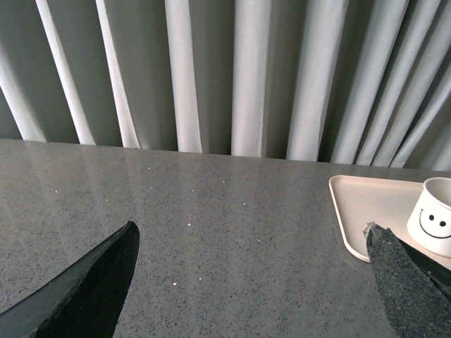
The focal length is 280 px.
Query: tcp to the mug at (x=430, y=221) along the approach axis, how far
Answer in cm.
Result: 23.8 cm.
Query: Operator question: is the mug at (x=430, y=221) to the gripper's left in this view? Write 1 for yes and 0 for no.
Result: 0
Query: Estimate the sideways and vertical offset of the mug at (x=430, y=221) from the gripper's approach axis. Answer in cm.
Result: Right by 29.0 cm, then down by 19.4 cm.
